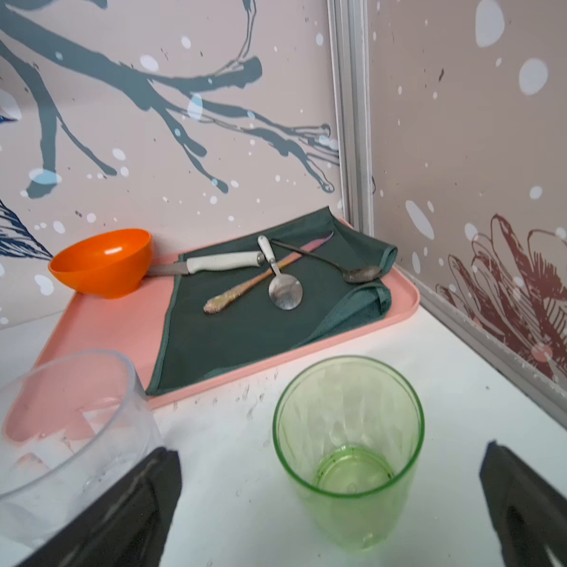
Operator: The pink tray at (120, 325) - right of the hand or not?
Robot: no
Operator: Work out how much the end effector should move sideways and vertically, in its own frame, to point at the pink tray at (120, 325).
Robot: Shift 0.239 m left and 0.117 m down.
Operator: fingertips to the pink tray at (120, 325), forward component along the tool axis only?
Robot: It's 0.237 m.
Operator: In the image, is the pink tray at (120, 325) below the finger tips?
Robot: No.
